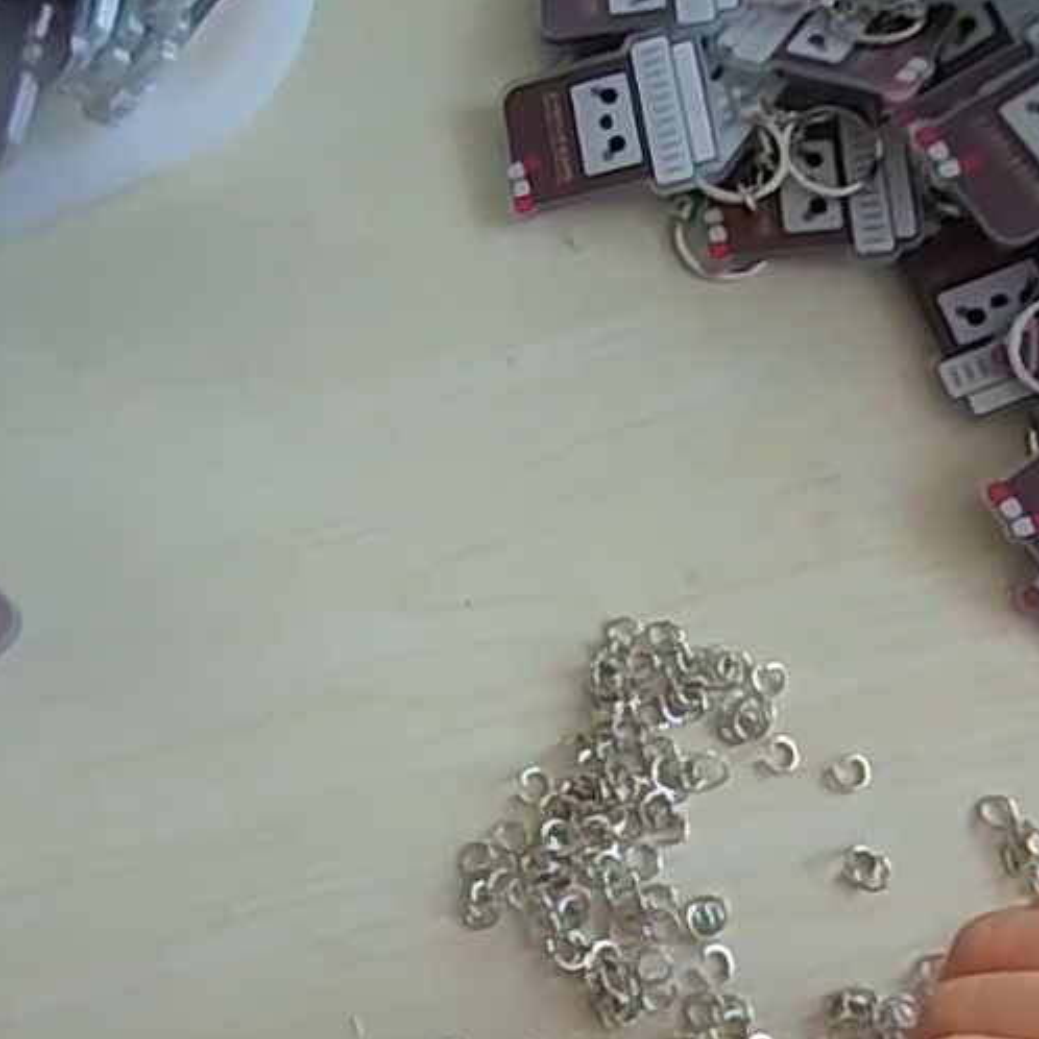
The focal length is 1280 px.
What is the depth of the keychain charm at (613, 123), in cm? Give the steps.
Opposite edges: (504, 137), (712, 101)
Physical size: about 5.2 cm
Size in pixels = sqrt((712 - 504)^2 + (137 - 101)^2) = 211 px
Depth = focal length * physical size / size in pixels = 1280 * 5.2 / 211 = 31.5 cm
